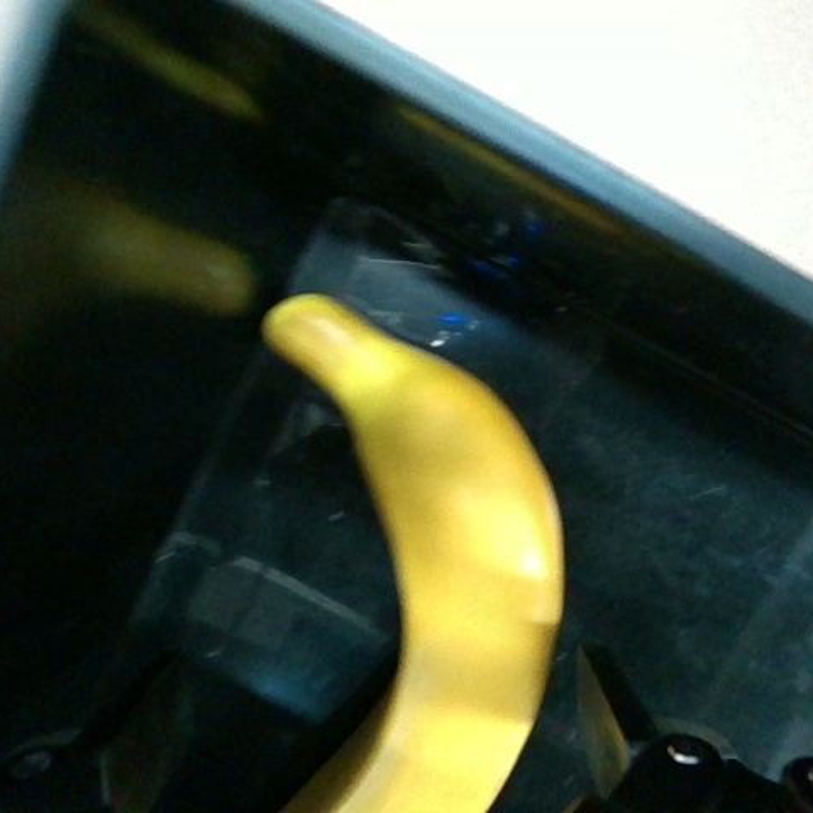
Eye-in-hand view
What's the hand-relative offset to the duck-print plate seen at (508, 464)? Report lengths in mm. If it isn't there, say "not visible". not visible
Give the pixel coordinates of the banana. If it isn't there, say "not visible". (449, 542)
